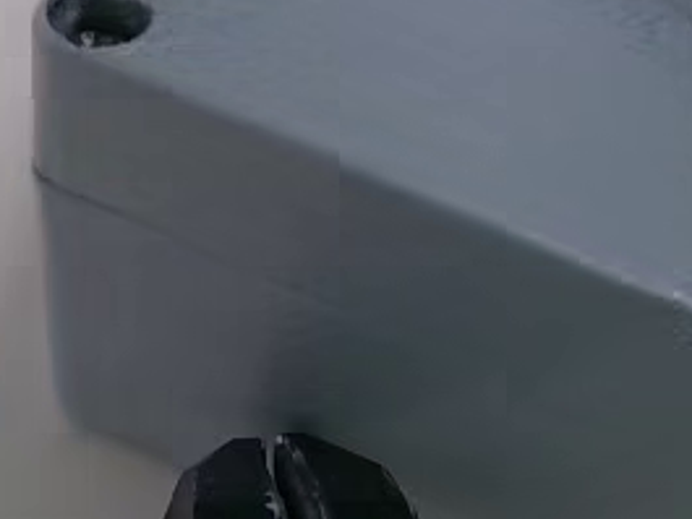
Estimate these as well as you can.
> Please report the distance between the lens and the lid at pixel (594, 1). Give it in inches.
3.5 in, roughly.
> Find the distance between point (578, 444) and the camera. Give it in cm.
8.1 cm or so.
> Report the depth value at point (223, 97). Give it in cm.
Depth: 7.1 cm.
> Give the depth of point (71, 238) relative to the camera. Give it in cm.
Around 8.2 cm.
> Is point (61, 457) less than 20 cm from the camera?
yep
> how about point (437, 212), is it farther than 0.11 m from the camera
nope
